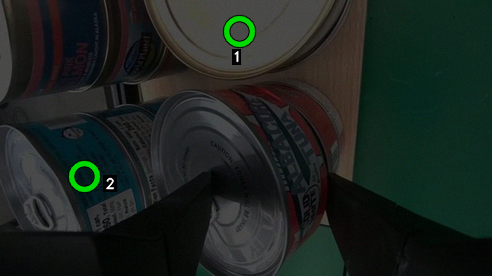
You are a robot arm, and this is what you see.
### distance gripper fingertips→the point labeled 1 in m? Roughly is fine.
About 0.06 meters.

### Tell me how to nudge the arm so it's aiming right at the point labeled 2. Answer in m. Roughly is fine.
Left by 0.08 meters, up by 0.00 meters.

